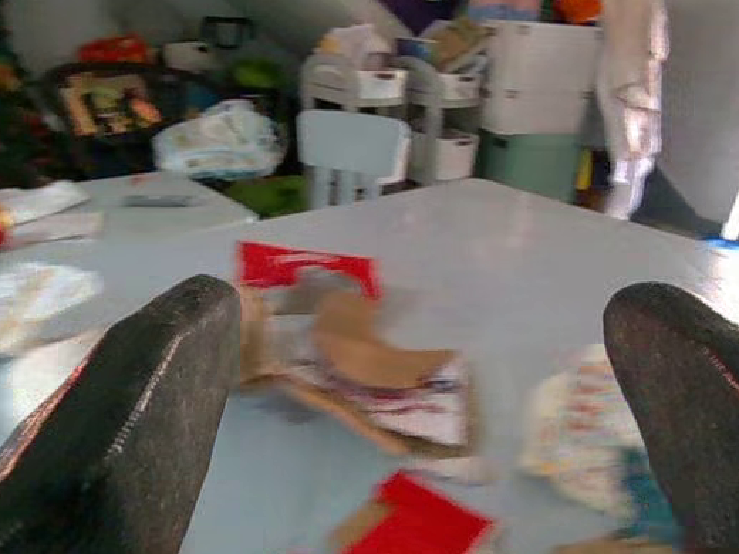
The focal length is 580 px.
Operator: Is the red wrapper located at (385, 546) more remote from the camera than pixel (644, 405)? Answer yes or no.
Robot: Yes.
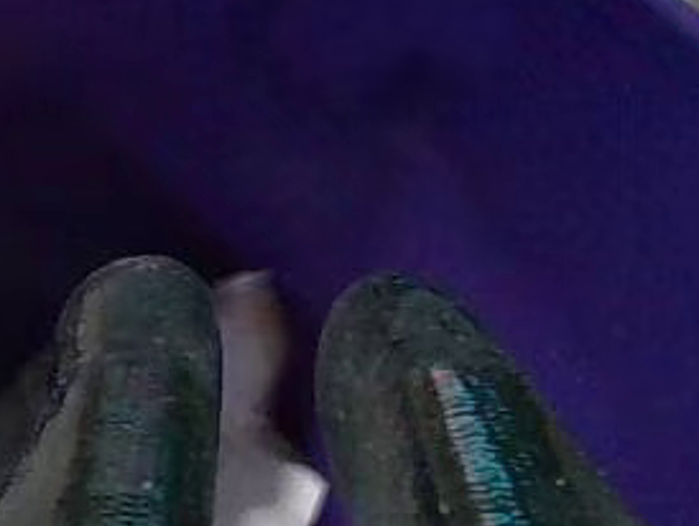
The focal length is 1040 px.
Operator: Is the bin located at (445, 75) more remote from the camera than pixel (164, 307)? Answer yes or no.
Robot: Yes.
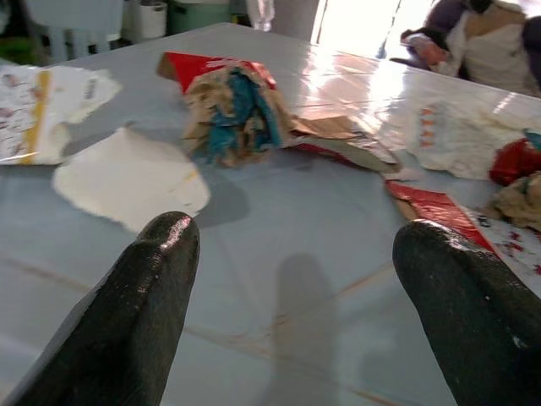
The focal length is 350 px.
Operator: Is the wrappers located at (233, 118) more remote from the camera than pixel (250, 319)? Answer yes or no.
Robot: Yes.
